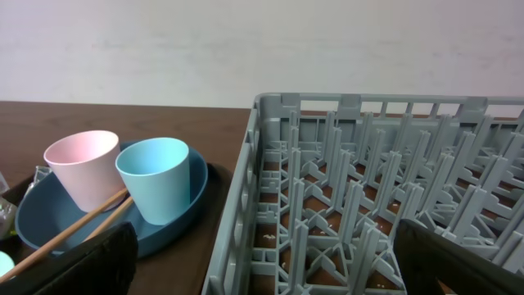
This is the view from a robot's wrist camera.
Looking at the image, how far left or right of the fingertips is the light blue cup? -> Left: 13.0cm
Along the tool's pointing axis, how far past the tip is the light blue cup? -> 20.6cm
